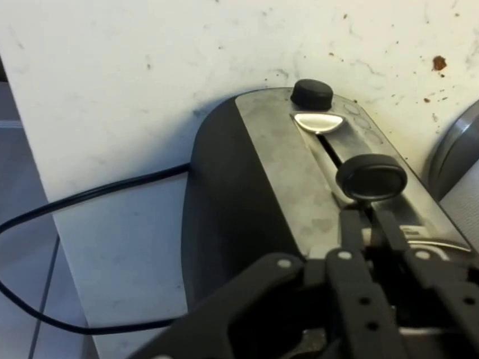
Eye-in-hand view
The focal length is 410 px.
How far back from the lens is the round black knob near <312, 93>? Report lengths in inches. I'd say 11.0 in.
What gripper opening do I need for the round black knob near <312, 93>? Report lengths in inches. About 1.1 in across.
